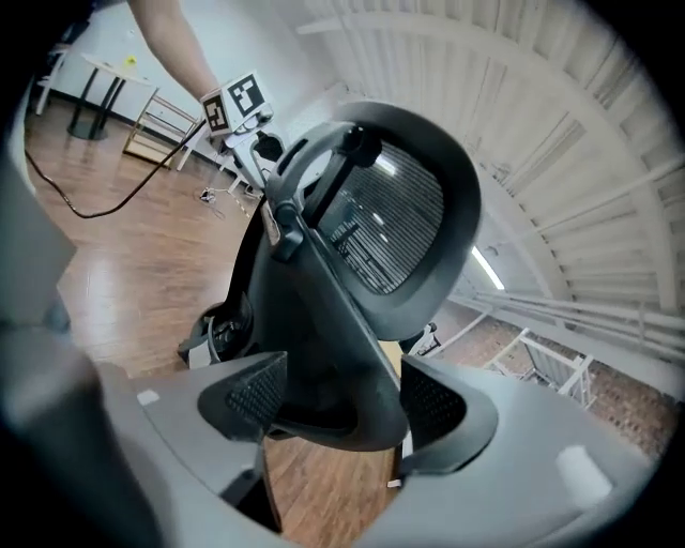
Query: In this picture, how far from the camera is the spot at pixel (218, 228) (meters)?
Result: 1.619 meters
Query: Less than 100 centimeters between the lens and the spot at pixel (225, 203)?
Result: no
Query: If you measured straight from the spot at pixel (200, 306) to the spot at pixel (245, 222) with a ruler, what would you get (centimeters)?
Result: 174.4 centimeters
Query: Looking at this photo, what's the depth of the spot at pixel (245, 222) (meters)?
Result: 2.237 meters
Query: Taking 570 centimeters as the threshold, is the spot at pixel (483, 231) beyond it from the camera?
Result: no
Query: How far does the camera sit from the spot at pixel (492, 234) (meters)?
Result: 2.338 meters
